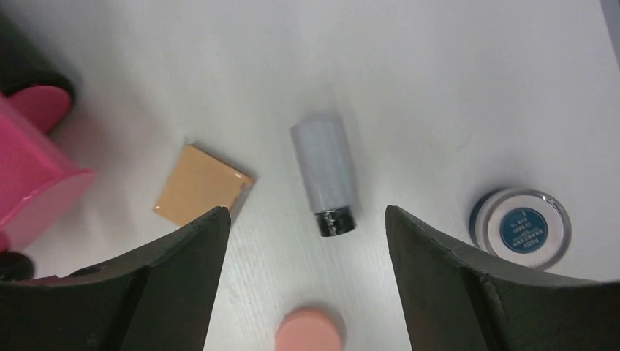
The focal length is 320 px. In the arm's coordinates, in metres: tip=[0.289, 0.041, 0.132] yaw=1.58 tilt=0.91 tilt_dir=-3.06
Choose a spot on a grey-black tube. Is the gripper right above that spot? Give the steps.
Grey-black tube: pixel (326, 172)
Where the gripper would land: (317, 201)
Gap right in the picture ≈ 0.006 m
Gap up in the picture ≈ 0.022 m
Picture right, in the arm's axes = (cos(yaw), sin(yaw)) = (cos(1.58), sin(1.58)) = (-0.009, 1.000)
Picture up, in the arm's axes = (-sin(yaw), cos(yaw)) = (-1.000, -0.009)
Move = gap right · picture right + gap up · picture up = 0.006 · (-0.009, 1.000) + 0.022 · (-1.000, -0.009) = (-0.022, 0.006) m
Target = tip + move = (0.289, 0.041) + (-0.022, 0.006) = (0.267, 0.047) m
Length of the move = √((-0.022)² + 0.006²) = 0.023 m
Lined up (within 0.02 m)? 0.023 ≥ 0.02, so no
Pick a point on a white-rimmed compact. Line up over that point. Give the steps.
White-rimmed compact: pixel (523, 227)
Where the gripper would land: (317, 201)
Gap right in the picture ≈ 0.154 m
Gap up in the picture ≈ -0.019 m
Picture right, in the arm's axes = (cos(yaw), sin(yaw)) = (cos(1.58), sin(1.58)) = (-0.009, 1.000)
Picture up, in the arm's axes = (-sin(yaw), cos(yaw)) = (-1.000, -0.009)
Move = gap right · picture right + gap up · picture up = 0.154 · (-0.009, 1.000) + (-0.019) · (-1.000, -0.009) = (0.018, 0.154) m
Target = tip + move = (0.289, 0.041) + (0.018, 0.154) = (0.307, 0.195) m
Length of the move = √(0.018² + 0.154²) = 0.155 m
Lined up before the move (within 0.02 m)? 0.155 ≥ 0.02, so no
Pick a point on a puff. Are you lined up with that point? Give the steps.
Puff: pixel (310, 330)
Where the gripper would land: (317, 201)
Gap right in the picture ≈ -0.007 m
Gap up in the picture ≈ -0.108 m
Picture right, in the arm's axes = (cos(yaw), sin(yaw)) = (cos(1.58), sin(1.58)) = (-0.009, 1.000)
Picture up, in the arm's axes = (-sin(yaw), cos(yaw)) = (-1.000, -0.009)
Move = gap right · picture right + gap up · picture up = -0.007 · (-0.009, 1.000) + (-0.108) · (-1.000, -0.009) = (0.108, -0.006) m
Target = tip + move = (0.289, 0.041) + (0.108, -0.006) = (0.397, 0.035) m
Length of the move = √(0.108² + (-0.006)²) = 0.108 m
Lined up (within 0.02 m)? 0.108 ≥ 0.02, so no
